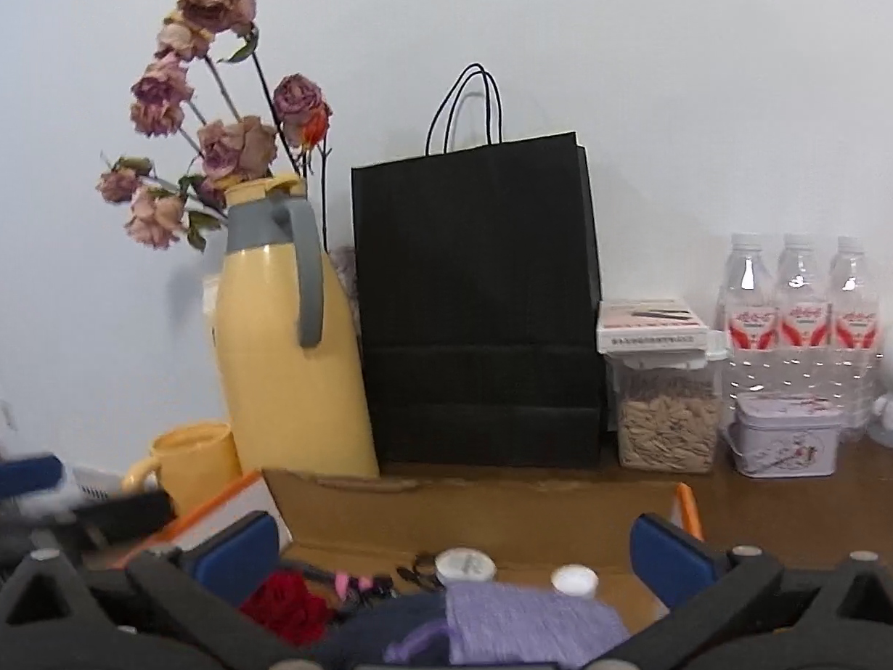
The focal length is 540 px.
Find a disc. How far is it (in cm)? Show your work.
Pixel: (466, 566)
Edge pixels: (433, 568), (493, 562)
Apparent size = sqrt((493 - 433)^2 + (568 - 562)^2) = 60 px
Real size: about 4.2 cm
Depth = focal length * real size / apparent size = 540 * 4.2 / 60 = 37.8 cm
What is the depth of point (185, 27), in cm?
44.0
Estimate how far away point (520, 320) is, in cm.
52.2
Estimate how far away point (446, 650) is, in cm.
20.2
